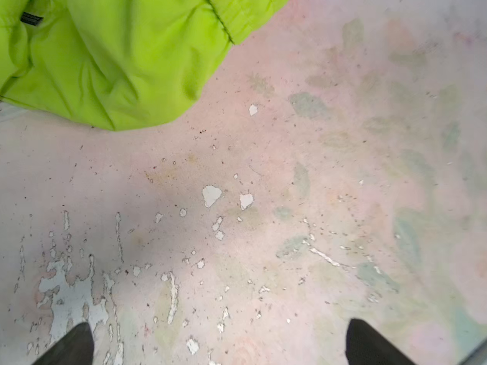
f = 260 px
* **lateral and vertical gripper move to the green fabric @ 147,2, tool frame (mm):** left 43 / up 110
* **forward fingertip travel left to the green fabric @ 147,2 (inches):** 5.3
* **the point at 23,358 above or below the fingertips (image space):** below
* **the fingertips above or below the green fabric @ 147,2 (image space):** below
